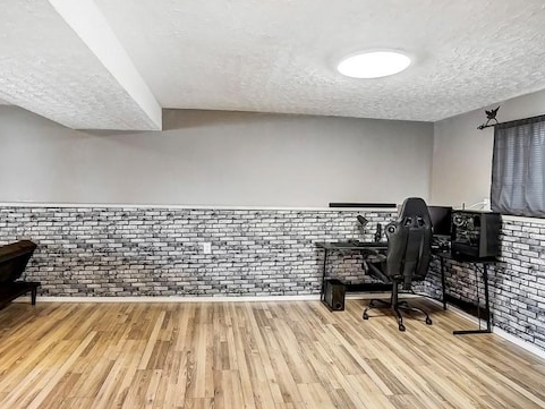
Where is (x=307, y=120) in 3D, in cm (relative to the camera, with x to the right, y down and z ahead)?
(45, -109, 464)

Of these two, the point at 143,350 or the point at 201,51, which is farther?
the point at 143,350

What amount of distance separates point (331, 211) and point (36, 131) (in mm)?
3817

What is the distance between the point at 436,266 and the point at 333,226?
4.62 feet

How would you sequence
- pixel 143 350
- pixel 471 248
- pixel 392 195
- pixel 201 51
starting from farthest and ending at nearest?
pixel 392 195 > pixel 471 248 > pixel 143 350 > pixel 201 51

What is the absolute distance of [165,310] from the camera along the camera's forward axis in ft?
13.3

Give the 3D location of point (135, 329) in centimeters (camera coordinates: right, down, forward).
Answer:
(-139, 126, 347)

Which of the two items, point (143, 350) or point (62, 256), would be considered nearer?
point (143, 350)

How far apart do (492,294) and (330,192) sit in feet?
6.85

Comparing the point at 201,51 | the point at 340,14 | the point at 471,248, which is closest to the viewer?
the point at 340,14

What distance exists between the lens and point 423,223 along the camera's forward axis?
150 inches

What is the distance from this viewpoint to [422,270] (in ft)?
12.8

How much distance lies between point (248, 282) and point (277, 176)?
4.69ft

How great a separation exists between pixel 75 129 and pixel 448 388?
181 inches

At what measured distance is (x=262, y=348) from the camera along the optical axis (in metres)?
3.15

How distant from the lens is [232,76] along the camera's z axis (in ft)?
10.00

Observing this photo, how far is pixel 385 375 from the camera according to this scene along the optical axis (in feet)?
9.06

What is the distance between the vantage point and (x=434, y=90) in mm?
3423

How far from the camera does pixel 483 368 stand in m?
2.95

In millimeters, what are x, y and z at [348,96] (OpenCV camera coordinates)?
(775, -1109, 3689)

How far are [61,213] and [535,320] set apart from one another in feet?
16.7

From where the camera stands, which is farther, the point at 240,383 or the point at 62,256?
the point at 62,256

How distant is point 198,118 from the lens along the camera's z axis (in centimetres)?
442
